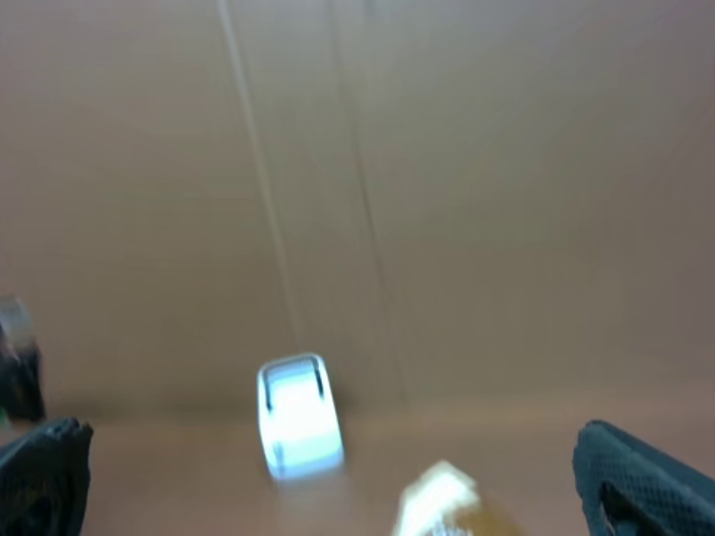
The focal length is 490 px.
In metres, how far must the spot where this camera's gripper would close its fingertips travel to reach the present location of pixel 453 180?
0.528

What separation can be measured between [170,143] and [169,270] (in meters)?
0.193

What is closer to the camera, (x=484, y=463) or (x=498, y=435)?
(x=484, y=463)

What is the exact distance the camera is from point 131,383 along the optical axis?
82.3 centimetres

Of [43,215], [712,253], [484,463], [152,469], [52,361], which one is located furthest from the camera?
[52,361]

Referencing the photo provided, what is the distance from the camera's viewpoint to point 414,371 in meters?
0.664

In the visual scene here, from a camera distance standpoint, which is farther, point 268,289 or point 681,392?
point 268,289

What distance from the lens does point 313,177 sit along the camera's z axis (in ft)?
2.099

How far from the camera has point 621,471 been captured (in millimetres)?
82

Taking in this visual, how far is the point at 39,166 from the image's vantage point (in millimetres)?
772

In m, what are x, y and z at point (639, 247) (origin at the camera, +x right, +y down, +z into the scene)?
(0.318, -0.023, 0.551)

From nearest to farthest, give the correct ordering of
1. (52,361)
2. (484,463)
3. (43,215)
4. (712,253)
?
(484,463)
(712,253)
(43,215)
(52,361)

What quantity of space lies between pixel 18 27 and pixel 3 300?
474mm

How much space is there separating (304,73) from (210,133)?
16.0cm

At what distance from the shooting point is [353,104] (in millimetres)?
603

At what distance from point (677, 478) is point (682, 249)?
1.855 ft

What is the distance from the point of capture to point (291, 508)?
0.485m

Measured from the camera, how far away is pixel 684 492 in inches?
2.71

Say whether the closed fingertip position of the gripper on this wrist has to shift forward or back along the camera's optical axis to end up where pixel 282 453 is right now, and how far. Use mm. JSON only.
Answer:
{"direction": "forward", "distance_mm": 455}

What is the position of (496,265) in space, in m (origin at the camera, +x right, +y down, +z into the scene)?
(0.171, -0.003, 0.599)

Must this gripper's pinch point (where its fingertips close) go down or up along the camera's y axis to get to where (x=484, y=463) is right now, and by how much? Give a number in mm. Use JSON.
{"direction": "down", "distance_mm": 166}

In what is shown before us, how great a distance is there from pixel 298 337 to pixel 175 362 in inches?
9.22

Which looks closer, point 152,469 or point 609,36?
point 609,36

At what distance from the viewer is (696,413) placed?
0.507 metres

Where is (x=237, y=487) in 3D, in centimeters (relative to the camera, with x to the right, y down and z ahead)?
(-13.5, 24.8, 54.0)

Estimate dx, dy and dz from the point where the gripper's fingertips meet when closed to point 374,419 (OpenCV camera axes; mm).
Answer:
(25, 165, 545)

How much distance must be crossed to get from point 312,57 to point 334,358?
0.406 metres
